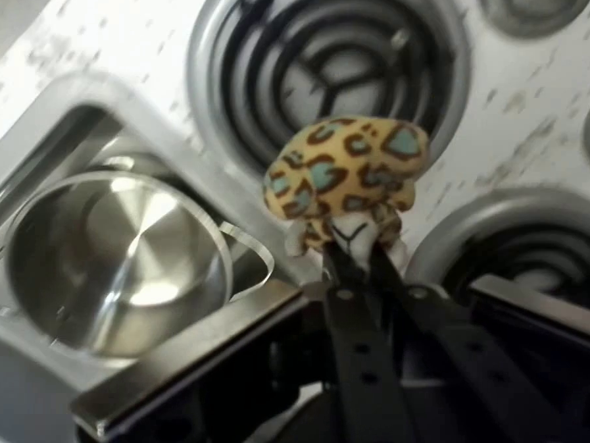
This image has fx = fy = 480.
The distance of the silver pot at 118,264 from the spot at 306,77 is about 161 mm.
The camera sees the silver pot at 118,264 at a depth of 292 mm.
The spot at 241,269 and the spot at 574,1 differ in depth, and the closer of them is the spot at 574,1.
